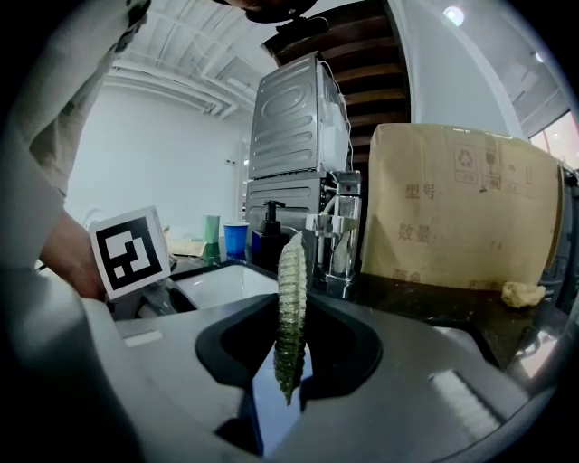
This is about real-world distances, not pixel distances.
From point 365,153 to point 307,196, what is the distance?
5.576ft

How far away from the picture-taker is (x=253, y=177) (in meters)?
0.77

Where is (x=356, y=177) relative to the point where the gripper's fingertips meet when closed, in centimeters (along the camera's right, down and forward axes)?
(10.3, -12.8, 7.9)

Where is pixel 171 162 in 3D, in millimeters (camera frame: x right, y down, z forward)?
(-1616, -880, 1368)

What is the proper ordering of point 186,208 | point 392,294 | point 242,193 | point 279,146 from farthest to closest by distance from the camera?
1. point 242,193
2. point 186,208
3. point 279,146
4. point 392,294

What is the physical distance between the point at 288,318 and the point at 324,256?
52.6 centimetres

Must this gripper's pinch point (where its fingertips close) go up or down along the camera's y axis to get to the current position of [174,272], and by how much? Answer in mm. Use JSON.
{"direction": "down", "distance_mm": 28}

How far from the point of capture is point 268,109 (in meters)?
0.67

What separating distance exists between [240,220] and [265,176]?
1866mm

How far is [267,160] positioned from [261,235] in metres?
0.58

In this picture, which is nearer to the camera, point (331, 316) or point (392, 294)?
point (331, 316)

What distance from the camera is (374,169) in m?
0.23

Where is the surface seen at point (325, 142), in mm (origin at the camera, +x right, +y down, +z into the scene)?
(151, -394, 560)

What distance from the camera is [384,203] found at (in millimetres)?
223

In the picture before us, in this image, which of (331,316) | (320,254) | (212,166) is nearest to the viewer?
(331,316)

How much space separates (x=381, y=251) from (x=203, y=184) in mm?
2289

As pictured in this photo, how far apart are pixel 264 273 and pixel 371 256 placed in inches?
8.66

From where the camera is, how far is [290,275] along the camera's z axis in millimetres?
95

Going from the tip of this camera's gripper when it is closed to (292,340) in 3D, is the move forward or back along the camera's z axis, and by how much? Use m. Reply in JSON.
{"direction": "back", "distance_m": 0.027}

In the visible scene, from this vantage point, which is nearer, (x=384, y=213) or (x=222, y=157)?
(x=384, y=213)

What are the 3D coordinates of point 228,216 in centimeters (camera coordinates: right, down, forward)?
(-109.8, -19.8, 222.0)

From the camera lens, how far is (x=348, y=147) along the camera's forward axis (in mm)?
734

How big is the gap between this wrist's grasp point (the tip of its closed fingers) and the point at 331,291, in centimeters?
12.0

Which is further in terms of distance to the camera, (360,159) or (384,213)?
(360,159)

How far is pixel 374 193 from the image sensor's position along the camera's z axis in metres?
0.24

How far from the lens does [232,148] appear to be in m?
2.08

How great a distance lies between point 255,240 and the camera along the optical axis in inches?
11.65
